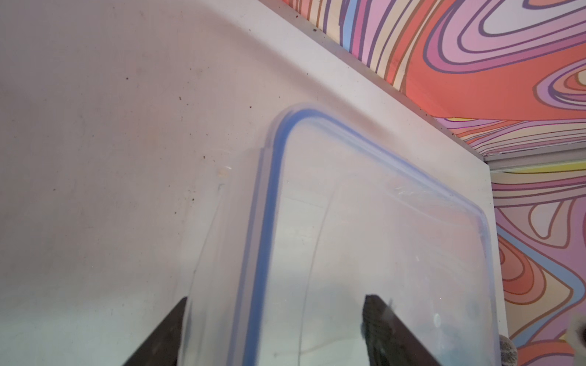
Q: What's the distance to point (17,142) from the camera position?
A: 99 millimetres
Q: What depth does the camera see point (267,100) at?
A: 192 millimetres
Q: Does the camera see point (103,211) at a greater distance than point (513,286)? Answer yes or no.
A: No
Q: Estimate the camera's range to point (531,334).
A: 555 millimetres
Q: I'd like the distance from the camera to point (31,91).
A: 103 millimetres
Q: Where along the depth axis is point (51,40), counting from the camera?
A: 109 millimetres
Q: dist point (17,142) to point (531,334)?
A: 825 millimetres
